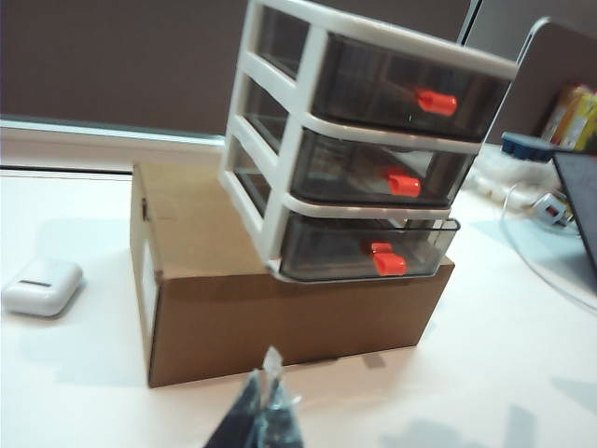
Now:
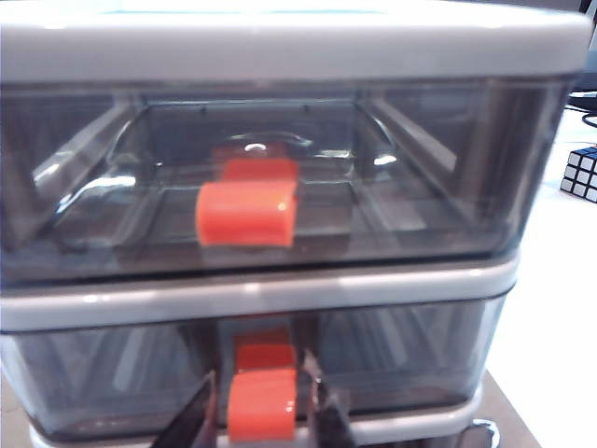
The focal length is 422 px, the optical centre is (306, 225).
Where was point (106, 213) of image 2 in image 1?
[351, 95]
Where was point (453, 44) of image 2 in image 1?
[466, 60]
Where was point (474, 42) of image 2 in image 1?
[471, 61]
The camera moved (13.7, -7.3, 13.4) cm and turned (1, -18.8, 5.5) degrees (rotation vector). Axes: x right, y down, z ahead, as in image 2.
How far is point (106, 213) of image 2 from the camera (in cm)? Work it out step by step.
Match in image 1: (351, 95)
Lens distortion: small
With the camera's turn undone = (351, 95) rotated by (-1, 18.8, -5.5) degrees = (487, 81)
Shift in x = 487 − 106 = 381 px
Pixels from centre = 487 − 306 = 181 px
Depth = (focal length × move right − pixels from centre × move ahead) / shift = (422 × 13.7 − 181 × 13.4) / 381 = (5781.4 − 2425.4) / 381 = 3356 / 381 = 8.8 cm
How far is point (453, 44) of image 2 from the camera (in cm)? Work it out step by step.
Match in image 1: (466, 60)
Lens distortion: small
With the camera's turn undone = (466, 60) rotated by (-1, 18.8, -5.5) degrees = (630, 11)
Shift in x = 630 − 453 = 177 px
Pixels from centre = 630 − 306 = 324 px
Depth = (focal length × move right − pixels from centre × move ahead) / shift = (422 × 13.7 − 324 × 13.4) / 177 = (5781.4 − 4341.6) / 177 = 1439.8 / 177 = 8.1 cm
